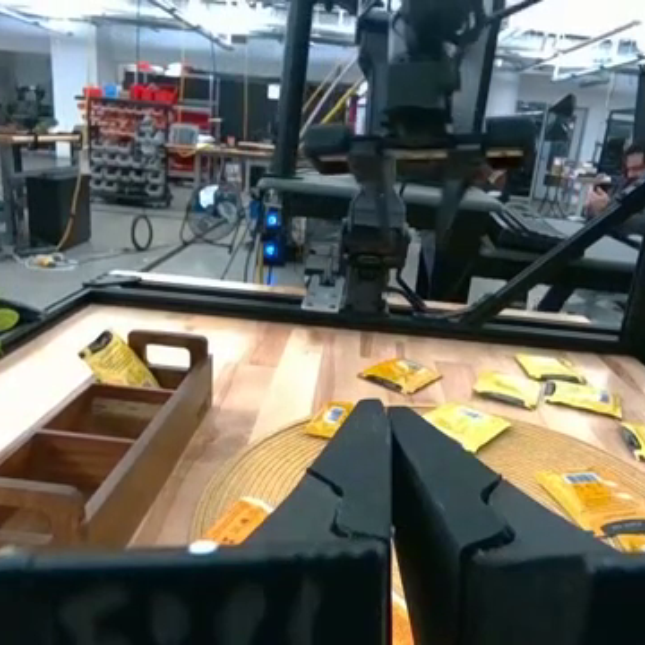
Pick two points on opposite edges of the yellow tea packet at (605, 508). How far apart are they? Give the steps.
Physical size ≈ 8.7 cm
Edges: (542, 471), (642, 531)
Size in the image = √((642 − 542)² + (531 − 471)²) = 117 px
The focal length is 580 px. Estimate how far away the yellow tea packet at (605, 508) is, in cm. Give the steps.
Depth = focal length × physical size ÷ size in the image = 580 × 8.7 ÷ 117 = 43.1 cm
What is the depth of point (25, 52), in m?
4.274
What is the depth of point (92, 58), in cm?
432.6
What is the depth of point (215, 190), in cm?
438.7
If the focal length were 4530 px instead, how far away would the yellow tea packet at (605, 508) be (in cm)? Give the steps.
Depth = focal length × physical size ÷ size in the image = 4530 × 8.7 ÷ 117 = 336.8 cm
